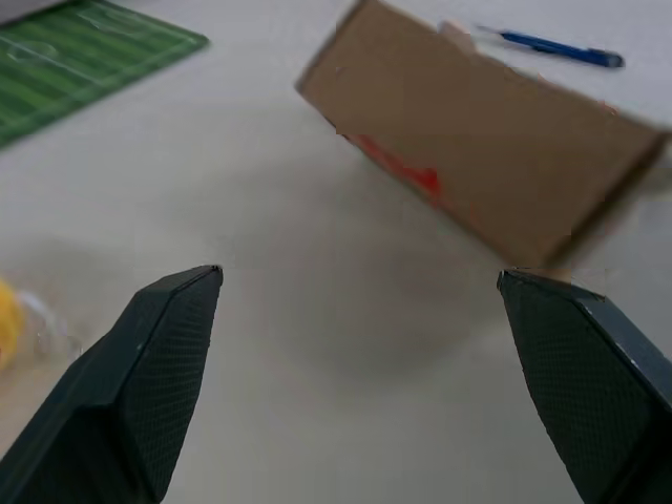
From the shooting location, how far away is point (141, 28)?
0.410 meters

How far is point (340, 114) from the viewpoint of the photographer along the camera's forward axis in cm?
21.0

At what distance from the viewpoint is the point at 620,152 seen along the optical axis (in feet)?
0.434

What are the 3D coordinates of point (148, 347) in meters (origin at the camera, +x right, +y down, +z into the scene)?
(-0.028, 0.014, 0.063)

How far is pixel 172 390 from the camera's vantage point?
71mm

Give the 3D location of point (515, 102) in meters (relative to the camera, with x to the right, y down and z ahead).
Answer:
(0.068, -0.057, 0.154)

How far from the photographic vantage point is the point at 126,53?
37.4cm

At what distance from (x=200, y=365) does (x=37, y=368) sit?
13.2 cm

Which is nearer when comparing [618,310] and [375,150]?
[618,310]

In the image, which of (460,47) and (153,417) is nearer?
(153,417)

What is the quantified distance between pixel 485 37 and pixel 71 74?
1.251ft

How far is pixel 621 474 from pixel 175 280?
0.084m

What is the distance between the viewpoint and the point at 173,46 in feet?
1.262

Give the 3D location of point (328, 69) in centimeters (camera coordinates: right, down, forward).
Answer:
(-0.4, -9.5, 21.5)

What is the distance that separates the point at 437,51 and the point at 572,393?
15.4 centimetres

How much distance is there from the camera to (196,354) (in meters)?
0.084

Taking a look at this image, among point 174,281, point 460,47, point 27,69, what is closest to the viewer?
point 174,281

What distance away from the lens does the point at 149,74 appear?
1.144 feet

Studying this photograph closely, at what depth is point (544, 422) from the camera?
0.267 feet

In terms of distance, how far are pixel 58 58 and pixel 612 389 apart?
1.506 ft

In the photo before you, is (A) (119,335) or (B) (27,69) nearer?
(A) (119,335)

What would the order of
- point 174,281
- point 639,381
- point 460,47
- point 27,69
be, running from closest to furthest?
point 639,381
point 174,281
point 460,47
point 27,69

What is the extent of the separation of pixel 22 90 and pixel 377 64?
0.300 metres
